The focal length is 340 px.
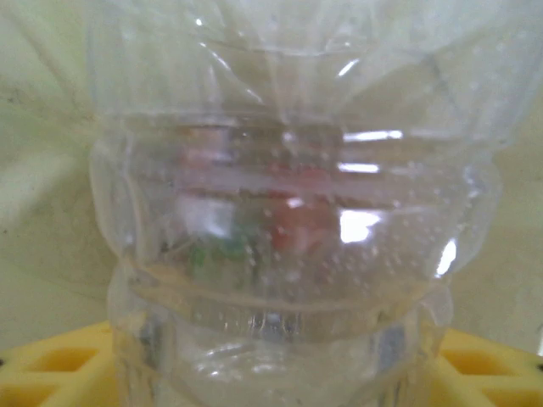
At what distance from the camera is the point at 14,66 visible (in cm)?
15.0

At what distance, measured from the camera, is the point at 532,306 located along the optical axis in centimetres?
13.1

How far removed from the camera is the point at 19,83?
156 millimetres

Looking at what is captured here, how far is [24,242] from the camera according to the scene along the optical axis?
17.9 cm

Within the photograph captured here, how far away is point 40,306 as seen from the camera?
0.172 meters

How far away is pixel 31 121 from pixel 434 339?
200mm

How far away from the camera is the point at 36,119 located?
17.3 centimetres

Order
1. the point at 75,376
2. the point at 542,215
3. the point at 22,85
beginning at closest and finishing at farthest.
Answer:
the point at 75,376
the point at 542,215
the point at 22,85

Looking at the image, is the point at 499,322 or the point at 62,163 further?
the point at 62,163

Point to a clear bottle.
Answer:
(280, 212)

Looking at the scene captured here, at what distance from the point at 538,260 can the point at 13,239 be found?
9.68 inches

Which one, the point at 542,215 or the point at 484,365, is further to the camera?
the point at 542,215

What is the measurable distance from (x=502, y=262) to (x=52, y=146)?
0.238 m

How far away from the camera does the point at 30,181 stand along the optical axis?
18.0cm

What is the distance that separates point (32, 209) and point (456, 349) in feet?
0.679

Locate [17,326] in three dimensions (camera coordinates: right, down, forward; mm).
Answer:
(-123, 59, 163)

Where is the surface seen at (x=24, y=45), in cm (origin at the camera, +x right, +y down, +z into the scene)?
(-10.8, -7.2, 14.7)

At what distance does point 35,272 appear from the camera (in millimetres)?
179
